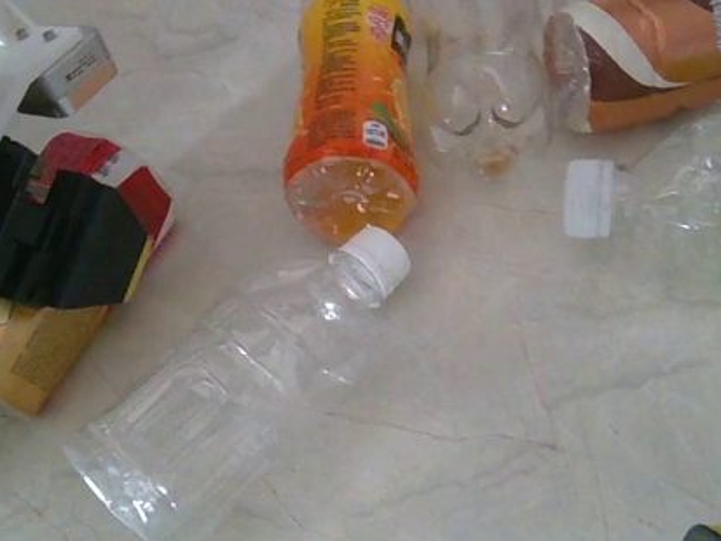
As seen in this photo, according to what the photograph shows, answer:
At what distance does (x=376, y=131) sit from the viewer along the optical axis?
0.31 metres

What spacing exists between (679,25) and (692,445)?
0.563ft

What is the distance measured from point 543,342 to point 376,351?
0.07 m

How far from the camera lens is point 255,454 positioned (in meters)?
0.26

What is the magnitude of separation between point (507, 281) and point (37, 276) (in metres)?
0.21

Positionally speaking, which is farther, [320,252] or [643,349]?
[320,252]

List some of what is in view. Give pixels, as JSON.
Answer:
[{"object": "clear bottle", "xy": [236, 402]}]

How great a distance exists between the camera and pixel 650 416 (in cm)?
26.6

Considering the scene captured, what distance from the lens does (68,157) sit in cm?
34.6

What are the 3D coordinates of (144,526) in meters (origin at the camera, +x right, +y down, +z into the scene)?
(-0.076, 0.089, 0.231)

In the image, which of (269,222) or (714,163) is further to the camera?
(269,222)

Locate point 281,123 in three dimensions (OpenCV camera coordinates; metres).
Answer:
(-0.048, -0.089, 0.418)

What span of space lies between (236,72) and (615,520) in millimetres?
353

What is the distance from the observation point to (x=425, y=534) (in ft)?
0.86

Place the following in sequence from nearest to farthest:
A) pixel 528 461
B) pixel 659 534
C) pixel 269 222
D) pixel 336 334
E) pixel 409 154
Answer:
pixel 659 534
pixel 528 461
pixel 336 334
pixel 409 154
pixel 269 222

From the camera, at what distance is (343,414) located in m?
0.30

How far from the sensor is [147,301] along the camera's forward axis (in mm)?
368

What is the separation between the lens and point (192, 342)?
264 mm
